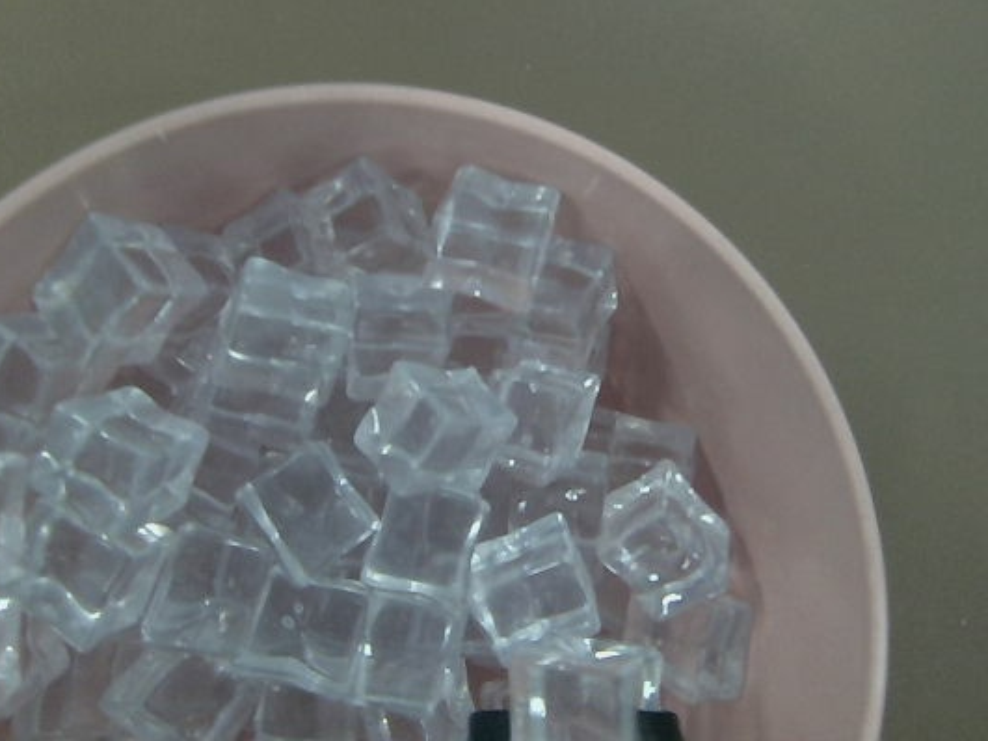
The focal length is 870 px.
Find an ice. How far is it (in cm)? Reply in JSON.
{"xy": [494, 220], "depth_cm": 18.7}
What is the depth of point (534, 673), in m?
0.168
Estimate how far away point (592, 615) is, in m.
0.190
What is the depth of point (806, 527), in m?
0.184
